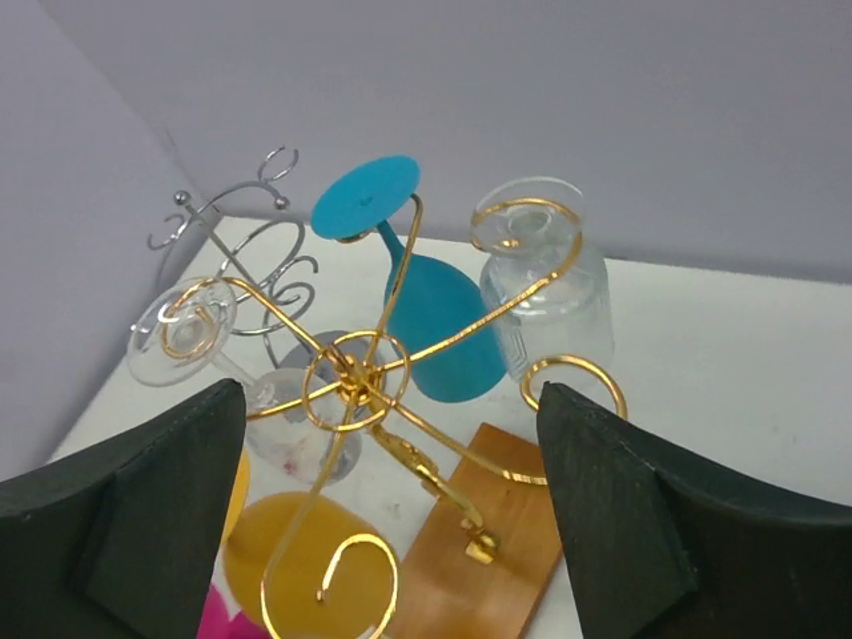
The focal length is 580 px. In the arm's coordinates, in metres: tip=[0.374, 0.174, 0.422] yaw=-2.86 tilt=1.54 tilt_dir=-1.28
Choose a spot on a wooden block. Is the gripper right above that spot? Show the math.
Wooden block: pixel (466, 599)
Where the gripper would land: below the picture
Gap right in the picture: about -0.083 m
Gap up in the picture: about 0.037 m
Picture right, in the arm's axes = (cos(yaw), sin(yaw)) = (cos(-2.86), sin(-2.86)) = (-0.961, -0.278)
Picture up, in the arm's axes = (-sin(yaw), cos(yaw)) = (0.278, -0.961)
Move = gap right * picture right + gap up * picture up = -0.083 * (-0.961, -0.278) + 0.037 * (0.278, -0.961) = (0.090, -0.012) m
Target = tip + move = (0.374, 0.174) + (0.090, -0.012) = (0.464, 0.162) m
Length of the move = sqrt(0.090^2 + (-0.012)^2) = 0.091 m
Lined up (within 0.02 m)? 0.091 >= 0.02, so no
